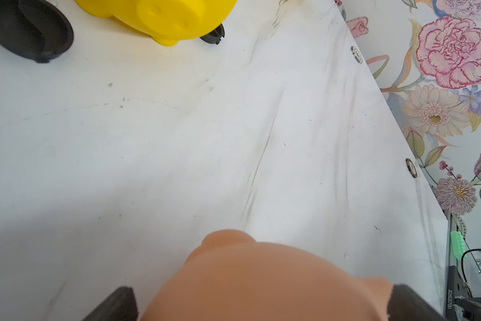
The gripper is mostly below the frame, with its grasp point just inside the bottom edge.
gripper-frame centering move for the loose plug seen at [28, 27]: Left: 12 cm, up: 8 cm.
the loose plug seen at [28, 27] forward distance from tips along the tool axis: 9 cm.
